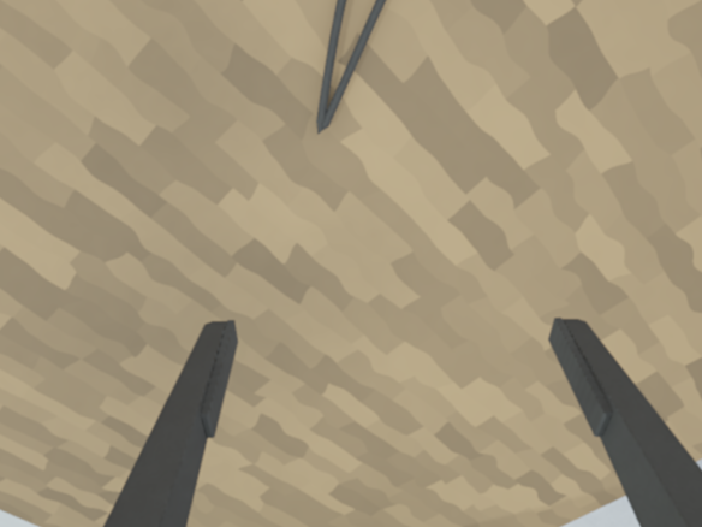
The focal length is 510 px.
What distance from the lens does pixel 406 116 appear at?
196 millimetres

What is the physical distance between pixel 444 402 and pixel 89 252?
0.19 m

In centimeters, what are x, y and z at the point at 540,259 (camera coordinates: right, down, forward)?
(8.6, -0.2, 23.3)

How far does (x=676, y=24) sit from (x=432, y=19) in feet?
0.29

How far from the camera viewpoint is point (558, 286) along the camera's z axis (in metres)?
0.24

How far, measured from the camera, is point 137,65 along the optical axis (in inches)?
7.17

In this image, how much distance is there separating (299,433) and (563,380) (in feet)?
0.48

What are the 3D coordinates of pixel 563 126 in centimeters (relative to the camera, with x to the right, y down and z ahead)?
(8.3, -5.4, 20.2)

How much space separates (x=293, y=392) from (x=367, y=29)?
0.18m

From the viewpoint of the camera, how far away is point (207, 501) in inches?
12.42

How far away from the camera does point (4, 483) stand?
0.980ft

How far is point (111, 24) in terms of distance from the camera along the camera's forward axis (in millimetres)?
175

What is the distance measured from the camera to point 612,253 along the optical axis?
9.18 inches

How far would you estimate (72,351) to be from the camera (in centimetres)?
24.9

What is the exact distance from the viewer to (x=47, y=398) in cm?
26.5

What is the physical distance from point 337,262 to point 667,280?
157 mm

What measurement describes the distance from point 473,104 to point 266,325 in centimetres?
13.6

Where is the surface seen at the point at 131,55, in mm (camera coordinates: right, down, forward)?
(-79, -74, 180)
